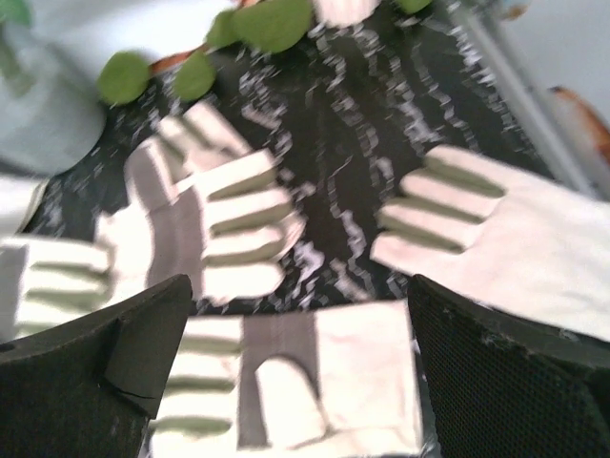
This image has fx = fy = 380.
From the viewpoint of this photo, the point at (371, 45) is 48 cm away.
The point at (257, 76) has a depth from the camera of 50 cm.
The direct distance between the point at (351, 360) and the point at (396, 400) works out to 5 cm.
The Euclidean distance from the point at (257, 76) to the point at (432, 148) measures 25 cm.
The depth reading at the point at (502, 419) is 8 cm.
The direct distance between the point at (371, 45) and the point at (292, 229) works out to 27 cm.
